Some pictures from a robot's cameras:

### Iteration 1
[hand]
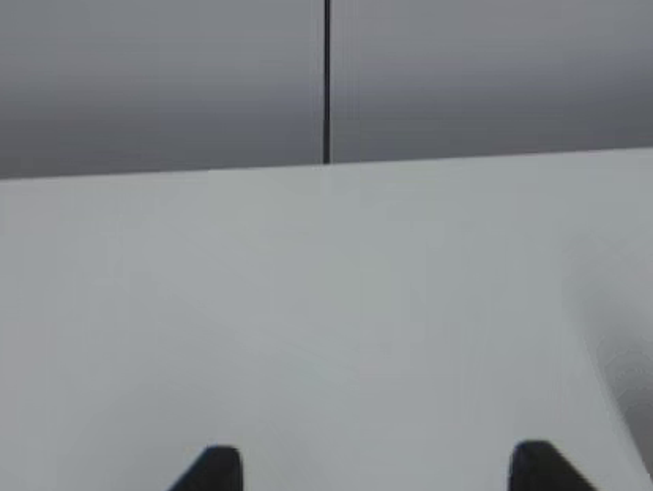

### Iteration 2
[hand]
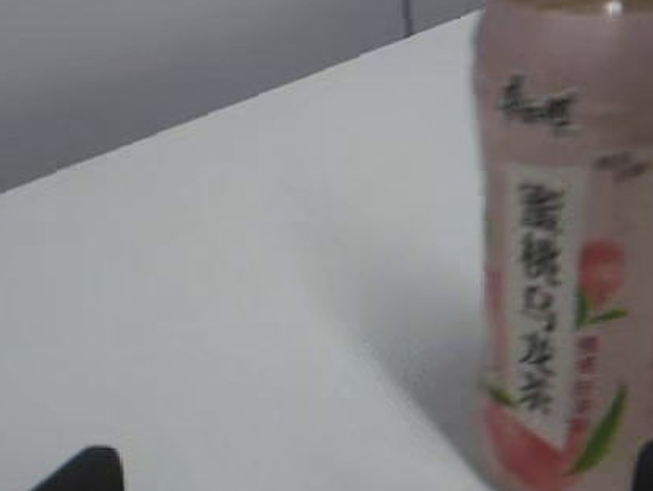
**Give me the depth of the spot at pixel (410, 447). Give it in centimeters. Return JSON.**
{"result_cm": 24.1}

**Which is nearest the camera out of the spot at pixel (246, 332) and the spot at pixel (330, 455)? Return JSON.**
{"result": "spot at pixel (330, 455)"}

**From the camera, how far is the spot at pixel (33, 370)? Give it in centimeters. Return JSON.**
{"result_cm": 29.1}

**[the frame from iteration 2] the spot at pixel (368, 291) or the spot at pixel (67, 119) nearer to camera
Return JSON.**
{"result": "spot at pixel (368, 291)"}

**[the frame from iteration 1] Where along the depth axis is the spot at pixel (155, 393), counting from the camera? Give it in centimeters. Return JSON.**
{"result_cm": 45.7}

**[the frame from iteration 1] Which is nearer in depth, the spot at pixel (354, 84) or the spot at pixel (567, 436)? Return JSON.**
{"result": "spot at pixel (567, 436)"}

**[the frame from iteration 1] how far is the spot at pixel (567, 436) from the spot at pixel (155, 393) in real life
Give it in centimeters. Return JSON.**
{"result_cm": 23.8}

